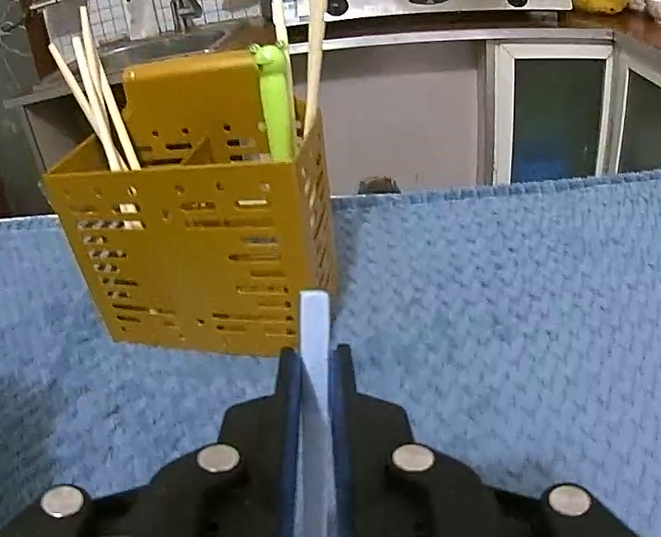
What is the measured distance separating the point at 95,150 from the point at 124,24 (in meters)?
1.518

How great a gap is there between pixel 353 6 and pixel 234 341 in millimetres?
953

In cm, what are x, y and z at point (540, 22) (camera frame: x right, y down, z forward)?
(48.9, -55.4, 99.8)

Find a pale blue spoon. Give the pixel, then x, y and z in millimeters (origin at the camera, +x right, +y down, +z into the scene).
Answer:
(316,511), at (-3, 60, 115)

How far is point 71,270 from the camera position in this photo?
0.401 meters

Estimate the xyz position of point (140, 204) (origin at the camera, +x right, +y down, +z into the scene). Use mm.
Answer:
(-100, -33, 254)

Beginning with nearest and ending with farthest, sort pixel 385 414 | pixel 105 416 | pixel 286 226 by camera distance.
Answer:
1. pixel 385 414
2. pixel 286 226
3. pixel 105 416

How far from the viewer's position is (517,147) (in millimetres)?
1156

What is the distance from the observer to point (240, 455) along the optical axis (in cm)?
7.9

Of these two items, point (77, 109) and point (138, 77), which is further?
point (77, 109)

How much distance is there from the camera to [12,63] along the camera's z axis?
1593mm

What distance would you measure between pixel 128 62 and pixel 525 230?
112.7 cm

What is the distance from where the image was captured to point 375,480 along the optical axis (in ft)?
0.248

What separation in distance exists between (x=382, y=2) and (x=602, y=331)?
959mm

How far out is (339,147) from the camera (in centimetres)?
123.2

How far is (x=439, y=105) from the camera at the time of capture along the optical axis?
115.7 cm

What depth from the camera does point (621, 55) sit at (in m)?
0.941
